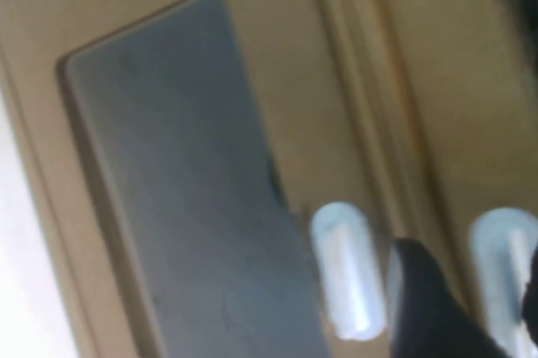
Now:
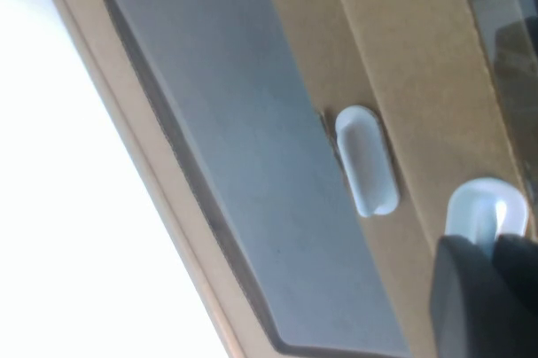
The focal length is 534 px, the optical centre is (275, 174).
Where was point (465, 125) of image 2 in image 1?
out of view
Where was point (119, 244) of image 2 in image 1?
out of view
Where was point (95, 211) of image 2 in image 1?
out of view
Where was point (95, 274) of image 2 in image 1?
out of view
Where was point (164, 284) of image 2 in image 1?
out of view
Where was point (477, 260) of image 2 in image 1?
on the gripper
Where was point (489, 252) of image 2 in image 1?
on the gripper
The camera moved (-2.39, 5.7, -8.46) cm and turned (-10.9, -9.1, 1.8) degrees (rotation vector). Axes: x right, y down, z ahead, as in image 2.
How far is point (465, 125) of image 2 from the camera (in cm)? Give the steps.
In image 1: out of view, so can't triangulate
Depth by eye ≈ 11.5 cm
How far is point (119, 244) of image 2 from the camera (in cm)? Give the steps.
In image 1: out of view, so can't triangulate
Depth by eye ≈ 24.7 cm
